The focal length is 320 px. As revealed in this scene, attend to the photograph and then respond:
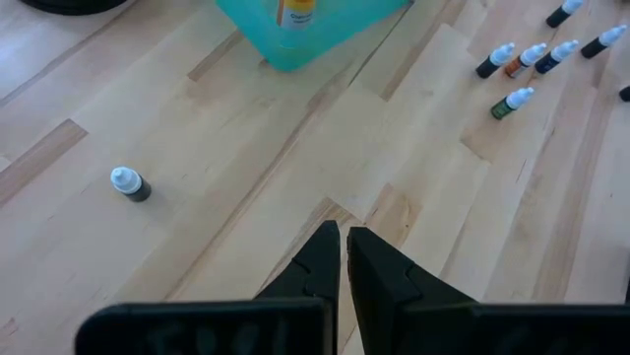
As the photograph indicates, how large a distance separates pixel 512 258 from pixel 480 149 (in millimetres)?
118

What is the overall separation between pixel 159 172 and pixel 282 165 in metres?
0.11

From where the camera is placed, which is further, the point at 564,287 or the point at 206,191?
the point at 564,287

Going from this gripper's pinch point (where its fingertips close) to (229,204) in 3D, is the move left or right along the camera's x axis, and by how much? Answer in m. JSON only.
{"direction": "left", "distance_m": 0.086}

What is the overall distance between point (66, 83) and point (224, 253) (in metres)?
0.21

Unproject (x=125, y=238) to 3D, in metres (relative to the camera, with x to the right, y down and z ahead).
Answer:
(-0.153, 0.046, 0.252)

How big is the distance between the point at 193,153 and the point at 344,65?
7.23 inches

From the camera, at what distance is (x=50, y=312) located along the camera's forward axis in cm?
22.7

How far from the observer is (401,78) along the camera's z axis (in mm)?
358

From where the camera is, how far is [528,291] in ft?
1.01

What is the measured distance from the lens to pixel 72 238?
24.4 cm

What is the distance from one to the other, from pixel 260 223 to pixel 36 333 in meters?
0.17

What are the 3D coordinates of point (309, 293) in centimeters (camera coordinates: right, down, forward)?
(-0.2, 2.1, 6.1)

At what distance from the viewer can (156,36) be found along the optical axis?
0.31m

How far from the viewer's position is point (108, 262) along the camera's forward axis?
24.4 cm

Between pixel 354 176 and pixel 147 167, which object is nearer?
pixel 147 167

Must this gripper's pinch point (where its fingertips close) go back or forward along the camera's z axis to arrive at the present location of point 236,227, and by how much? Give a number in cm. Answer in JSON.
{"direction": "forward", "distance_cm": 16.2}

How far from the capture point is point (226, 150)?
0.29 m

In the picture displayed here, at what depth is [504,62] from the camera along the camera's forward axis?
0.36m

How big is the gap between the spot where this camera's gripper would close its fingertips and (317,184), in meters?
0.19

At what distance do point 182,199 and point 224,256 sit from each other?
2.39 inches

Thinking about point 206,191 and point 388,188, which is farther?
point 388,188

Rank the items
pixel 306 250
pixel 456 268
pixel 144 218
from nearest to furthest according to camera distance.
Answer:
1. pixel 306 250
2. pixel 144 218
3. pixel 456 268

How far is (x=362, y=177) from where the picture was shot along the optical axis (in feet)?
1.02

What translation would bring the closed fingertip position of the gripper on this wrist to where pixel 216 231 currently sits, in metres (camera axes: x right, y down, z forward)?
(-0.095, 0.023, 0.158)

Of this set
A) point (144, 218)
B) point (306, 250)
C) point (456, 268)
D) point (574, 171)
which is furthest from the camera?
point (574, 171)

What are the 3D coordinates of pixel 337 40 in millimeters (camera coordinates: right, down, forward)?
(21, -152, 347)
